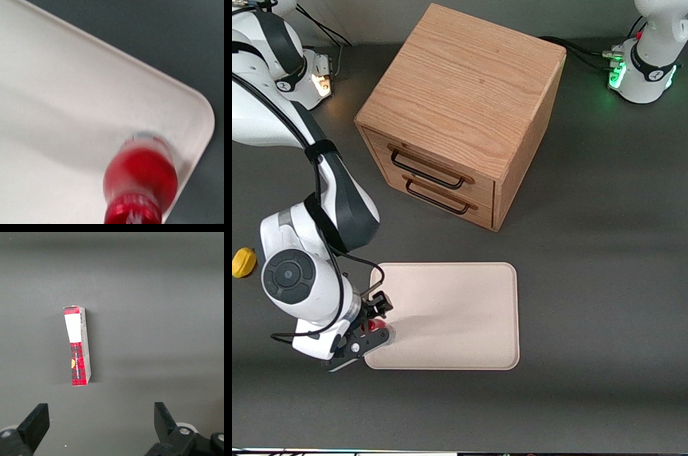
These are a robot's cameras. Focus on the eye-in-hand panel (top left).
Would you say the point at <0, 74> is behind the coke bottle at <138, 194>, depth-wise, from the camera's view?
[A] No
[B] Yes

B

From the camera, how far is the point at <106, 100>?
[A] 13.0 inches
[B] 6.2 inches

A

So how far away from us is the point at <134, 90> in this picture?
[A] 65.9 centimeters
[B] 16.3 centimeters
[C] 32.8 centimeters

C

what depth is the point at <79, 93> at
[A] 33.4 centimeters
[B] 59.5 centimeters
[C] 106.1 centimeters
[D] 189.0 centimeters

A

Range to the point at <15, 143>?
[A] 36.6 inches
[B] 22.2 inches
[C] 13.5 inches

C

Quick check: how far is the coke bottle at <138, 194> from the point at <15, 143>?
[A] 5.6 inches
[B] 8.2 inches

B

